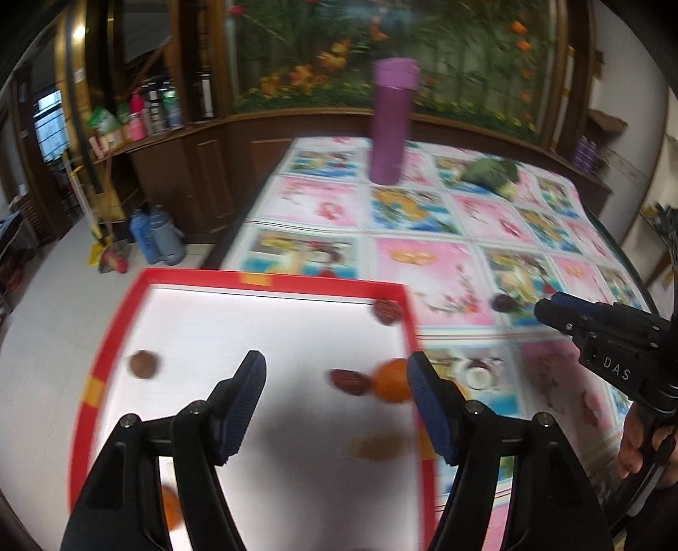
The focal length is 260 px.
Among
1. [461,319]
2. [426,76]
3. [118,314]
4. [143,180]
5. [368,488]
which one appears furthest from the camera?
[143,180]

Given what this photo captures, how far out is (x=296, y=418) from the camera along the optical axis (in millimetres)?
165

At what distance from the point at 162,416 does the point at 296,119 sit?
1.287 metres

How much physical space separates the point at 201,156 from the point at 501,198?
1340mm

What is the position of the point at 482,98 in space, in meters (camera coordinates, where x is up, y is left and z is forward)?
(0.989, -0.762, 0.947)

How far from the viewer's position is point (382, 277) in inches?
10.72

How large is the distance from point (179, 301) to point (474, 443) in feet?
0.840

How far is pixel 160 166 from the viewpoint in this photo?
3.532ft

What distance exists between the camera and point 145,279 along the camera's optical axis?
0.214 m

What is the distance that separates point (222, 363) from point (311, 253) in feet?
0.519

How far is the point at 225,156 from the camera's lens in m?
1.198

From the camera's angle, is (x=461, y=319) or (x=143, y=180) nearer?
(x=461, y=319)

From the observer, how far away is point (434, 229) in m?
0.333

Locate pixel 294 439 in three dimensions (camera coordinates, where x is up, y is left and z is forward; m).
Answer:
(-0.103, 0.028, 0.155)

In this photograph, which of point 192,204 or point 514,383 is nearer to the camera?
point 514,383

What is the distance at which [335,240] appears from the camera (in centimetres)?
31.2

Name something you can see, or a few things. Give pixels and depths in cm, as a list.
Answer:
- round orange fruit (393, 380): 16.4 cm

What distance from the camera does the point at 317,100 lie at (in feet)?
3.397
